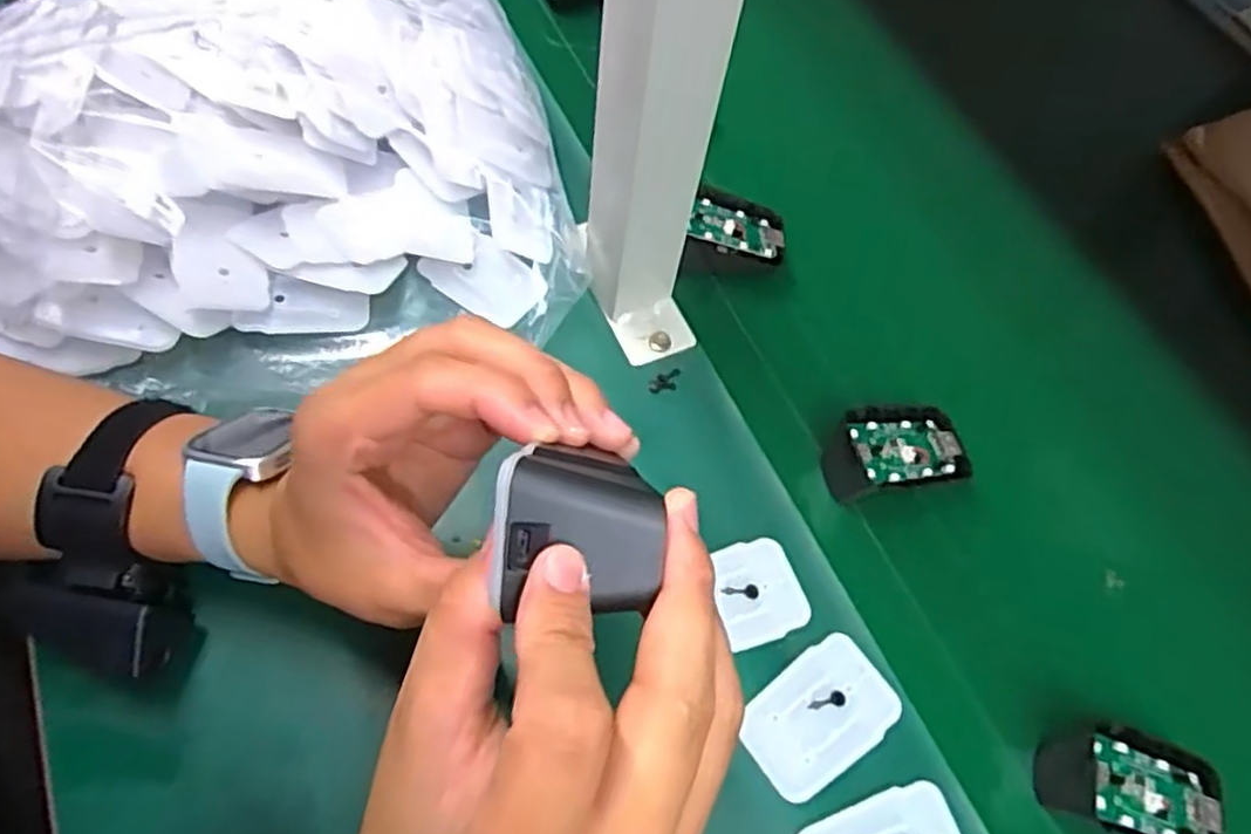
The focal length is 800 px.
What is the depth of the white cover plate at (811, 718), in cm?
35.1
